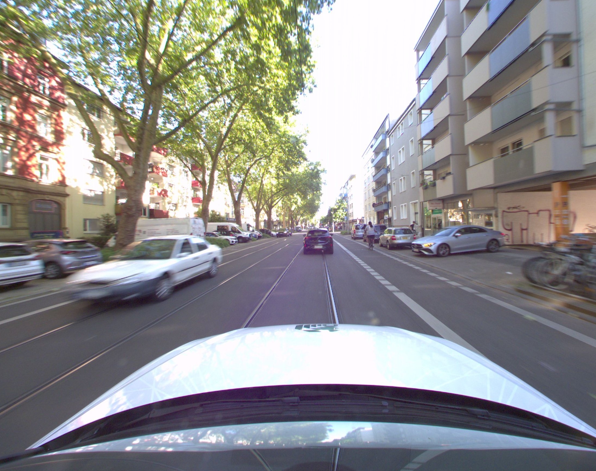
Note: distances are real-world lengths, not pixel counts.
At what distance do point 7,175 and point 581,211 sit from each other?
36.8 m

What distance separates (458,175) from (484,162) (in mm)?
3758

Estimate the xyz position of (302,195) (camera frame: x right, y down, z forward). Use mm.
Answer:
(1141, -7770, 50877)

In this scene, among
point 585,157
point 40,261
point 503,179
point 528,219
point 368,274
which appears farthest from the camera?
point 528,219

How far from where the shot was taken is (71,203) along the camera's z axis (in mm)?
23704

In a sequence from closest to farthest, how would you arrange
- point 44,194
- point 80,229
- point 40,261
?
point 40,261 < point 44,194 < point 80,229

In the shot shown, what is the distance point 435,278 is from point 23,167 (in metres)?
27.2

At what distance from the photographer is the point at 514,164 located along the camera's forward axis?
11758 mm

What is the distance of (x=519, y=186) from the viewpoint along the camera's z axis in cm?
1333

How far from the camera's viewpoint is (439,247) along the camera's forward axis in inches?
473

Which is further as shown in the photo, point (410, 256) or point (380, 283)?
point (410, 256)

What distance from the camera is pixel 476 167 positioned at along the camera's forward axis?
14674 mm

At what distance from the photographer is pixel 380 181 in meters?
46.6

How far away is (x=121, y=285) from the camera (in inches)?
224

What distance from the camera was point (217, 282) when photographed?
7.77 metres

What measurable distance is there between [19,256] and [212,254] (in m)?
5.60

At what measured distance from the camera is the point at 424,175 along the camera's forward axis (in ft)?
75.0

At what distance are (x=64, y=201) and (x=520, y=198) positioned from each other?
3383 centimetres

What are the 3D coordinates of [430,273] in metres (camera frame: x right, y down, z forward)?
(4.49, 1.25, 8.61)

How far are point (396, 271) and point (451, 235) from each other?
5326 mm

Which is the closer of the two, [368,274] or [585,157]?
[368,274]

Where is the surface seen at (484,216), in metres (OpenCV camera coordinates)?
(12.27, -1.23, 16.40)

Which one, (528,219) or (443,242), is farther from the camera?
(528,219)
